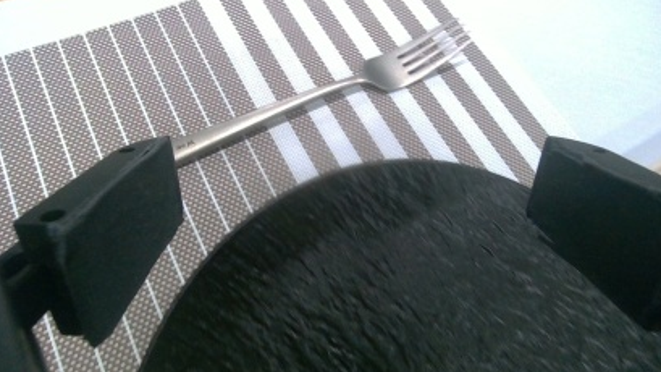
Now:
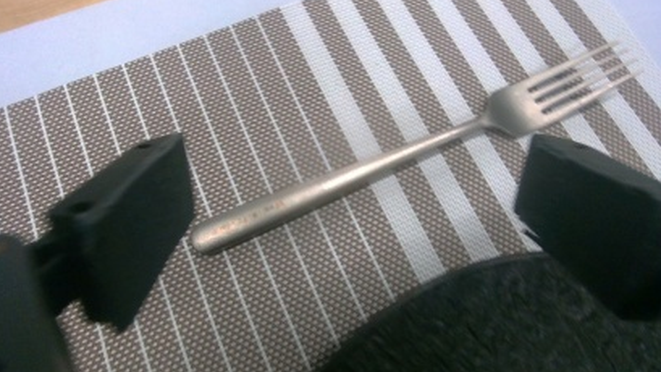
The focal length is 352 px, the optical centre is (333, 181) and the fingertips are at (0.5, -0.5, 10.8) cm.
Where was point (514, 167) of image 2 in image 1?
[386, 114]
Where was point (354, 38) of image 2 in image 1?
[258, 19]
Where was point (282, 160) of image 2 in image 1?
[192, 107]
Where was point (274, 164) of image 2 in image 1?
[186, 110]
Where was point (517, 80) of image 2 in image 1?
[390, 50]
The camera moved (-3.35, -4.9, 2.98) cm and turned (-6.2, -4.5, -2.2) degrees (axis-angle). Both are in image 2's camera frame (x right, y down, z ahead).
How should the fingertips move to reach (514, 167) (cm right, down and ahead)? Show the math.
Match in image 1: (386, 114)
Lens distortion: small
Without the rotation = (386, 114) rotated by (6.2, 4.5, 2.2) degrees = (420, 75)
Disparity in x = 420 - 514 = -94 px
Pixels from centre = 420 - 333 = 87 px
Depth = (focal length * move right - pixels from centre * move ahead) / disparity = (352 * (-3.35) - 87 * 2.98) / (-94) = (-1179.2 - 259.26) / (-94) = -1438.46 / (-94) = 15.3 cm
Right of the camera = (x - centre x) * depth / focal length = (514 - 333) * 15.3 / 352 = 7.9 cm
Down from the camera = (y - centre y) * depth / focal length = (167 - 181) * 15.3 / 352 = -0.6 cm
Offset = (right, down, depth) - fingertips = (7.9, -0.6, 15.3) - (0.5, -0.5, 10.8) = (7.4, -0.1, 4.5) cm
Between the fingers? no
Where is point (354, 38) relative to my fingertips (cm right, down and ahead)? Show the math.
Match in image 1: (258, 19)
Lens distortion: small
Without the rotation = (258, 19) rotated by (6.2, 4.5, 2.2) degrees = (290, -30)
Disparity in y = -30 - 38 = -68 px
Pixels from centre = -30 - 181 = -211 px
Depth = (focal length * move down - pixels from centre * move ahead) / disparity = (352 * (-4.9) - (-211) * 2.98) / (-68) = (-1724.8 - (-628.78)) / (-68) = -1096.02 / (-68) = 16.1 cm
Right of the camera = (x - centre x) * depth / focal length = (354 - 333) * 16.1 / 352 = 1.0 cm
Down from the camera = (y - centre y) * depth / focal length = (38 - 181) * 16.1 / 352 = -6.5 cm
Offset = (right, down, depth) - fingertips = (1.0, -6.5, 16.1) - (0.5, -0.5, 10.8) = (0.5, -6.0, 5.3) cm
Between the fingers? no
